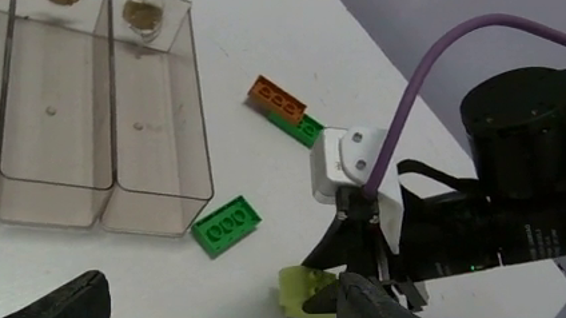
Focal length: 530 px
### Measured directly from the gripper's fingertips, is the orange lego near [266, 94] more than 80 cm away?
No.

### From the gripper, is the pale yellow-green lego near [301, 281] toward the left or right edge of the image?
right

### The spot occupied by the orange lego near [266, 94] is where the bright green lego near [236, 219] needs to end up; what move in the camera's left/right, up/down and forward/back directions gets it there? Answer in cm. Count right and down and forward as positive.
(3.1, -13.6, 8.9)

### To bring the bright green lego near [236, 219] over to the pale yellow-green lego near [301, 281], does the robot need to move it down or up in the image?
down

